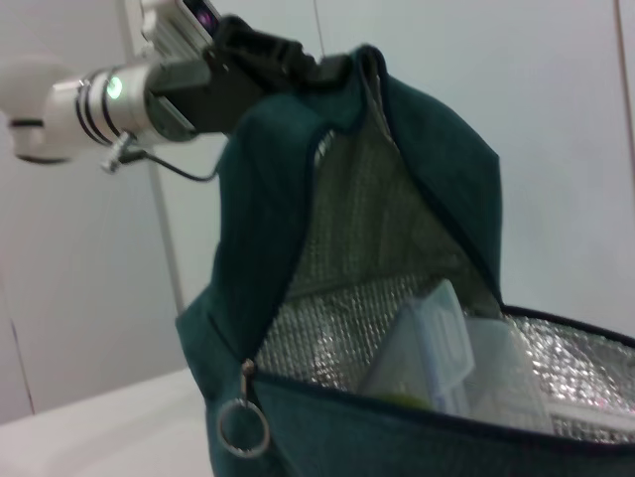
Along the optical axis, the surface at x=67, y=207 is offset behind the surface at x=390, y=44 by 30.6 inches.
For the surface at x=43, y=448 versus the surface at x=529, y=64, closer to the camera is the surface at x=529, y=64.
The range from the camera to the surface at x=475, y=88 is 22.5 inches.
